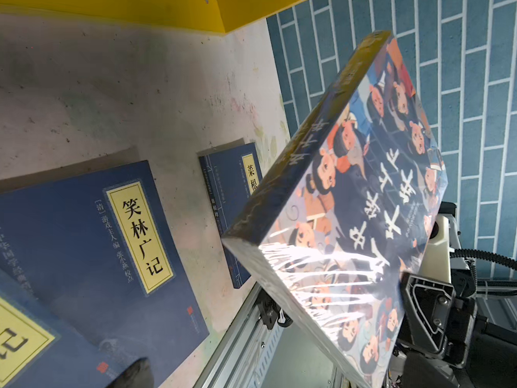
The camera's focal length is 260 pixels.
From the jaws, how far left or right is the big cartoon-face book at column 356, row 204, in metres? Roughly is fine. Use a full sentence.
In the left-right direction, the big cartoon-face book at column 356, row 204 is displaced from the claw by 0.06 metres to the right.
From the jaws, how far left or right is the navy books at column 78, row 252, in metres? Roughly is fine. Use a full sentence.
In the left-right direction, the navy books at column 78, row 252 is displaced from the claw by 0.14 metres to the left.
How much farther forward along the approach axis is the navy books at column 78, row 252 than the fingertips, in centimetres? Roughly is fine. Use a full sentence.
The forward distance from the fingertips along the gripper's axis to the navy books at column 78, row 252 is 10 centimetres.
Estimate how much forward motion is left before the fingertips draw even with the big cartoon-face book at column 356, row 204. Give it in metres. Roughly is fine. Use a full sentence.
The big cartoon-face book at column 356, row 204 lies ahead of the gripper tips, along the gripper axis, by 0.11 metres.
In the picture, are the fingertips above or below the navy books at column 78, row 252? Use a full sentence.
In the picture, the fingertips are below the navy books at column 78, row 252.
